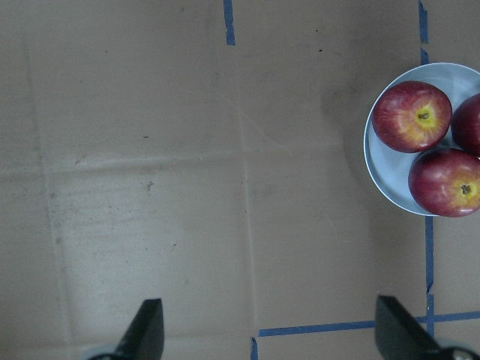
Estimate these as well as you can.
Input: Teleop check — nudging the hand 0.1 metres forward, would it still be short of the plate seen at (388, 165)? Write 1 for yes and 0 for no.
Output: 1
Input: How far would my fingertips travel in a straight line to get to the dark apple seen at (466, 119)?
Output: about 0.346 metres
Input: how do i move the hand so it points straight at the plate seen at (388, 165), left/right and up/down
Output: right: 0.166 metres / up: 0.052 metres
